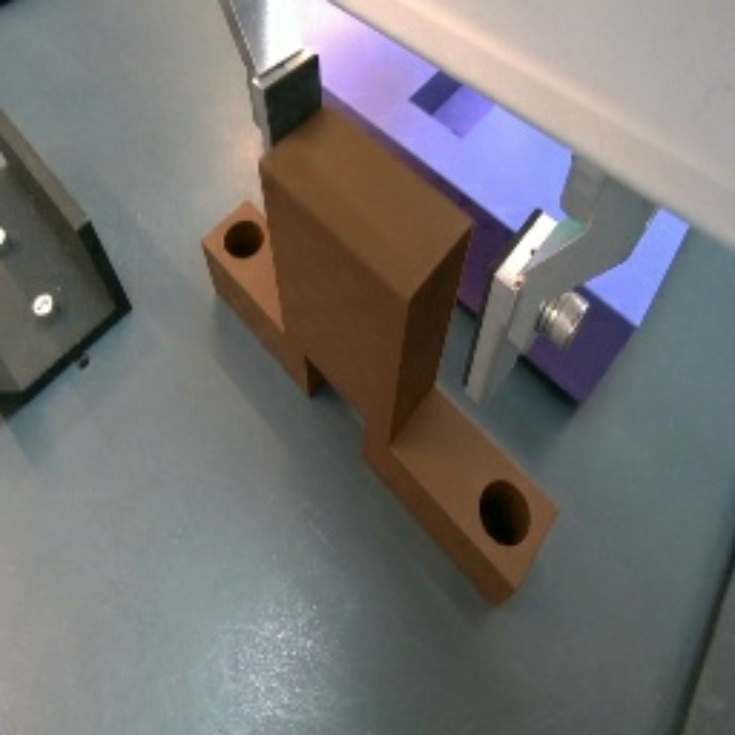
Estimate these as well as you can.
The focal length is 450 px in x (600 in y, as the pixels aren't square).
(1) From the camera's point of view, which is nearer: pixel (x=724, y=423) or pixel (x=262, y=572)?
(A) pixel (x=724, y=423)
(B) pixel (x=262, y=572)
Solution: (B)
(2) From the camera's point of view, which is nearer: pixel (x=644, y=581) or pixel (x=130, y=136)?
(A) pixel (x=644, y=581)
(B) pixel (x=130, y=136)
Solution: (A)
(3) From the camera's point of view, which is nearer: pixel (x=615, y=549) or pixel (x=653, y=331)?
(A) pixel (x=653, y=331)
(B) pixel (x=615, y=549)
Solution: (B)
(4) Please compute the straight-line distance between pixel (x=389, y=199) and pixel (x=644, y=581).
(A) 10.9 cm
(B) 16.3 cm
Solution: (B)
